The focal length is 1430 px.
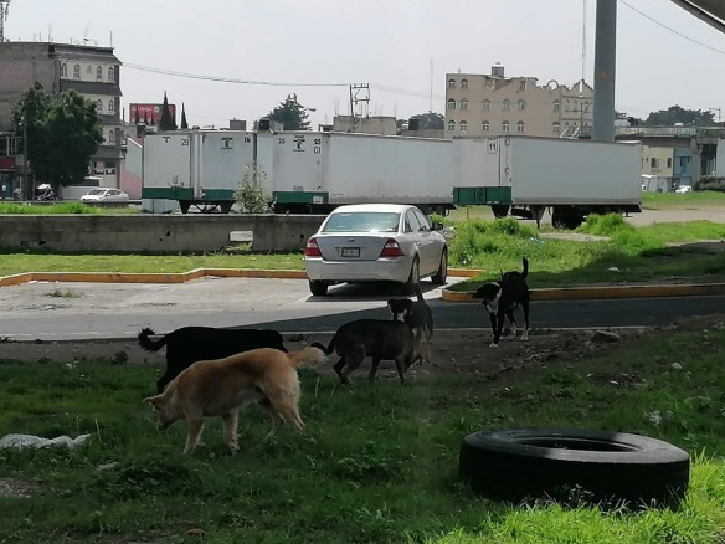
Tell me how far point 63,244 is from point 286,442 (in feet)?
82.7

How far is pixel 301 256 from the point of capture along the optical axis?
31.8m

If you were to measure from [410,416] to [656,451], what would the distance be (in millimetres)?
2853

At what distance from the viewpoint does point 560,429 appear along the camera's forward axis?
9058mm

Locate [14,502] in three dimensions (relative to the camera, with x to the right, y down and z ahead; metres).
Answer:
(-1.83, 1.21, 7.51)

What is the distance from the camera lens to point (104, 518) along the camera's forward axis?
280 inches

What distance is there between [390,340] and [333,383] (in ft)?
2.32

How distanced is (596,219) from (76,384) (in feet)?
105

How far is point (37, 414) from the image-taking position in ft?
36.3

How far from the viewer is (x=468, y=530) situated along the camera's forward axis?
23.1ft

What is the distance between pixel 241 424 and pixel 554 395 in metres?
2.81

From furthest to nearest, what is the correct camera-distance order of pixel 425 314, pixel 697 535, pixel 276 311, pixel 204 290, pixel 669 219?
pixel 669 219, pixel 204 290, pixel 276 311, pixel 425 314, pixel 697 535

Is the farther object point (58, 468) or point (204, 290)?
point (204, 290)

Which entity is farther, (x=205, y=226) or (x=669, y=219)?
(x=669, y=219)

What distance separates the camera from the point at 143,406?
11206mm

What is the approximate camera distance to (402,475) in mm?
8399

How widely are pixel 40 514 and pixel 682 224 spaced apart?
138 ft

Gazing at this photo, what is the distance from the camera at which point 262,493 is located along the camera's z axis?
7.78 meters

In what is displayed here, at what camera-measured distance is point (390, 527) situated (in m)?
6.97

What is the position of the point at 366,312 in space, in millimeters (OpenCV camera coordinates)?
(64, 590, 20870)

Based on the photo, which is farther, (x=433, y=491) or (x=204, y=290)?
(x=204, y=290)

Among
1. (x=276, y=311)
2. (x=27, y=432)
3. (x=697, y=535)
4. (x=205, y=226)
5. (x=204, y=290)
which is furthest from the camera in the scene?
(x=205, y=226)

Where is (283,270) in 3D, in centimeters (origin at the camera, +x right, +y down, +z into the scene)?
(-156, -4, 2831)
